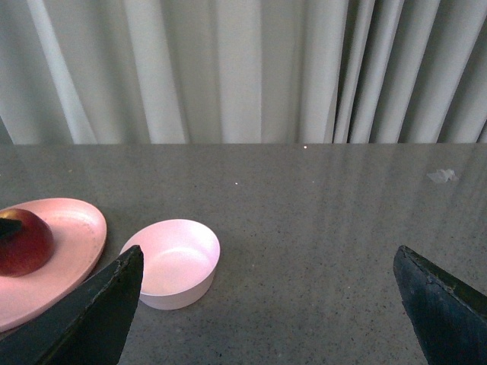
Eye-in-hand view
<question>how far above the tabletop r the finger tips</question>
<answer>approximately 23.5cm</answer>
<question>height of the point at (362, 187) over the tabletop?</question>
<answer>approximately 0.0cm</answer>
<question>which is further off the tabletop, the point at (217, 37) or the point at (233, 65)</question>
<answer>the point at (217, 37)</answer>
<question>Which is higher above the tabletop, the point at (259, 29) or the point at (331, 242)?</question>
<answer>the point at (259, 29)</answer>
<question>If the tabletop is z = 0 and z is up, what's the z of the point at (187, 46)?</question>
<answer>approximately 21.7cm</answer>
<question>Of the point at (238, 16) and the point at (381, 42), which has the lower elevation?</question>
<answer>the point at (381, 42)</answer>
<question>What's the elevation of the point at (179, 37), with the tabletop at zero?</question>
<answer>approximately 23.5cm</answer>
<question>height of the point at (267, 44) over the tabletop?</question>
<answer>approximately 22.1cm</answer>
